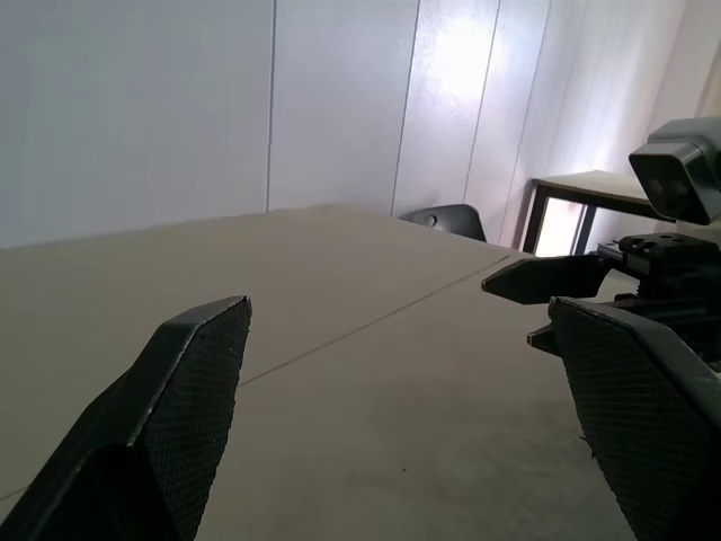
Q: If I'm looking through this camera, how far away is the surface at (204, 415)?
A: 7.7cm
Q: If I drew a straight line from the surface at (656, 418) to the surface at (685, 355), how long would it be?
A: 1.1cm
Q: At what distance from the camera does the surface at (657, 453) appear?
A: 6.7cm
Q: Tell me how far into the scene the surface at (581, 328) sits, measured from the camera.
A: 9.0cm
Q: Next: the surface at (406, 121) or the surface at (656, 418), which is closer to the camera?
A: the surface at (656, 418)
Q: Distance of the surface at (685, 355) from the lens?
A: 6.9cm
